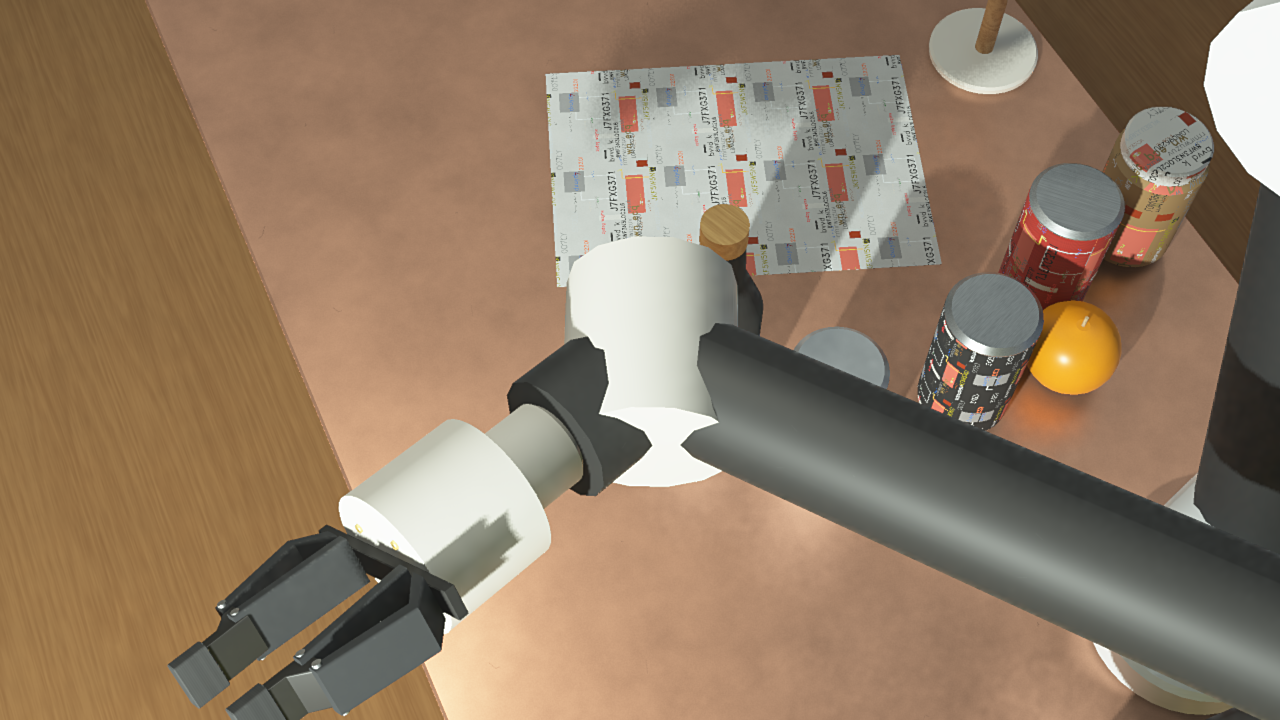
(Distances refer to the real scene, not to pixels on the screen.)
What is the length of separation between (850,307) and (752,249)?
0.294 feet

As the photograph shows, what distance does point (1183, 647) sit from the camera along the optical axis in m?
0.67

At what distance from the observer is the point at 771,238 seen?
1.20 m

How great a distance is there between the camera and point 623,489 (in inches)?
42.95

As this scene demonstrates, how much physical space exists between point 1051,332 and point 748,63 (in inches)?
14.22

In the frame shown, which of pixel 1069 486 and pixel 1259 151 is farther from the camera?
pixel 1069 486

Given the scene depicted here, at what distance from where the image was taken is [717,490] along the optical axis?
42.94 inches

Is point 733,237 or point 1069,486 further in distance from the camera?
point 733,237

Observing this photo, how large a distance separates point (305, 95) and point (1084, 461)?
68.2 cm

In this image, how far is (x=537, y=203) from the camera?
47.76 inches

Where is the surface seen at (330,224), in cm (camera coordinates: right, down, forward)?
(-24.2, -10.6, 120.3)

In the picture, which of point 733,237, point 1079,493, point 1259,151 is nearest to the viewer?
point 1259,151

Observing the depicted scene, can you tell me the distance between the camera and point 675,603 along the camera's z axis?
1.05 metres

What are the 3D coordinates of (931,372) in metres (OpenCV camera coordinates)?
(0.204, 0.009, 1.078)

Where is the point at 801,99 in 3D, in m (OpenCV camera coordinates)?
(0.133, -0.215, 1.265)

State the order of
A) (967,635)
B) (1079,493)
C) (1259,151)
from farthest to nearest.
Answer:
1. (967,635)
2. (1079,493)
3. (1259,151)

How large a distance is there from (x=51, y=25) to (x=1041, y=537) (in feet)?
6.43

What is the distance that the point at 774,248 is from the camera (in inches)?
46.95

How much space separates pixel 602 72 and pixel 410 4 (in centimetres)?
18.1

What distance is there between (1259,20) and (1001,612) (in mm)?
533

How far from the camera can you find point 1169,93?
2.19 meters

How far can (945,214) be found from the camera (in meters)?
1.21

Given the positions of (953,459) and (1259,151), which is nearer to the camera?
(1259,151)
